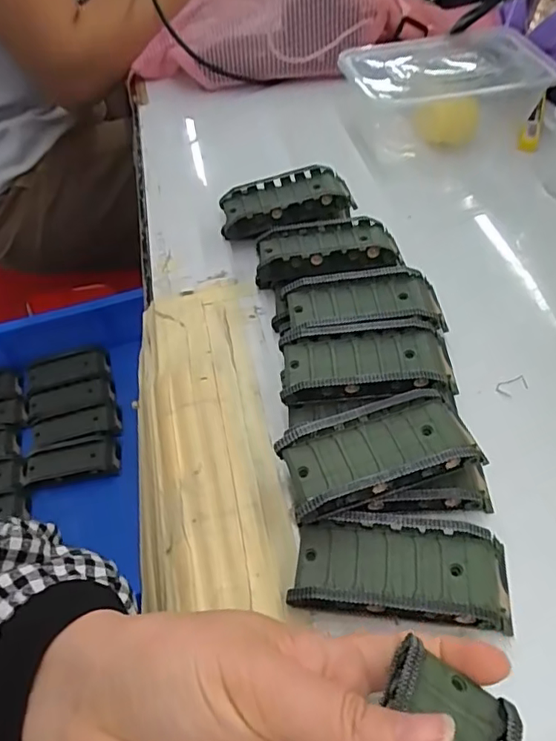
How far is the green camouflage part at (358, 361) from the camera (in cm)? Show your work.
Edge pixels: (281, 374), (450, 362)
Physical size ≈ 9.9 cm
Size in the image = √((450 - 281)² + (374 - 362)²) = 169 px
Focal length ≈ 550 px
Depth = focal length × physical size / size in the image = 550 × 9.9 / 169 = 32.2 cm
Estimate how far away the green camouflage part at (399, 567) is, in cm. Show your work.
Edge pixels: (299, 552), (508, 581)
Physical size ≈ 9.7 cm
Size in the image = √((508 - 299)² + (581 - 552)²) = 211 px
Depth = focal length × physical size / size in the image = 550 × 9.7 / 211 = 25.3 cm
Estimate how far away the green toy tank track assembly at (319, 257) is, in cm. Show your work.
Edge pixels: (256, 273), (397, 245)
Physical size ≈ 10.0 cm
Size in the image = √((397 - 256)² + (273 - 245)²) = 144 px
Depth = focal length × physical size / size in the image = 550 × 10.0 / 144 = 38.2 cm
